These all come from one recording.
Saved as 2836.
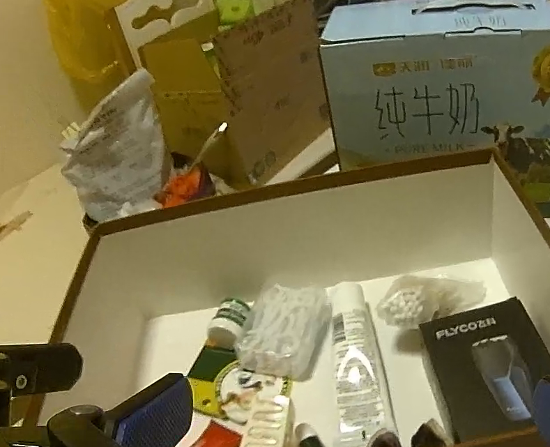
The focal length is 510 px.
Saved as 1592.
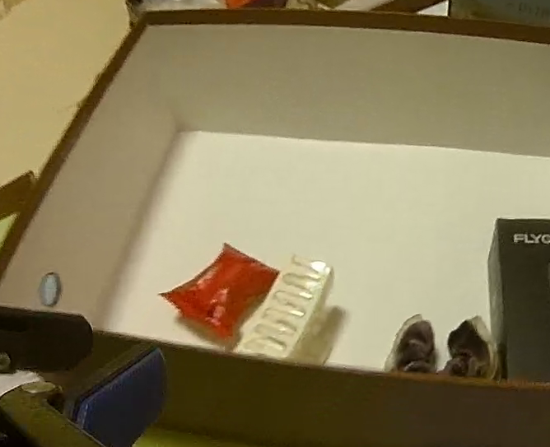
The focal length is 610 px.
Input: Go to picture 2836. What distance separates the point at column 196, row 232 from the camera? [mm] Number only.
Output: 434
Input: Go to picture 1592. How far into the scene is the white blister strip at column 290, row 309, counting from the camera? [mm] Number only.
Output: 332
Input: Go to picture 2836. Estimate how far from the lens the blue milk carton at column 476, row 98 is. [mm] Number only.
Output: 411
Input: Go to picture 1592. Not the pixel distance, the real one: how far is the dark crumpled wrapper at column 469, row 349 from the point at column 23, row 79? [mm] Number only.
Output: 994
